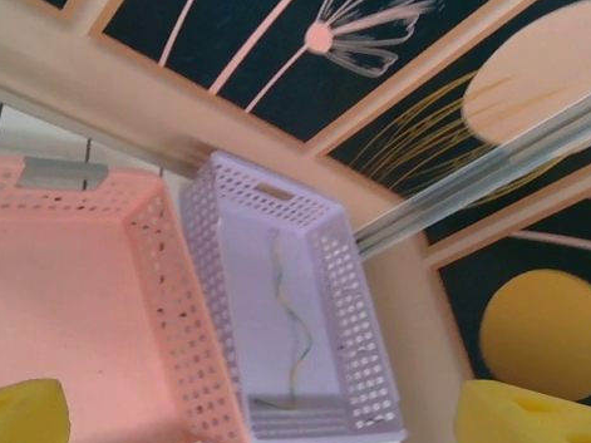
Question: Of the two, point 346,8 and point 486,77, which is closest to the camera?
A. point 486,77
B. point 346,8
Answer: B. point 346,8

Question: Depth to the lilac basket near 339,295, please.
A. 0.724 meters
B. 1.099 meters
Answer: A. 0.724 meters

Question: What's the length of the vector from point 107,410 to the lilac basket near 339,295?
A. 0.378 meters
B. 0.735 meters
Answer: A. 0.378 meters

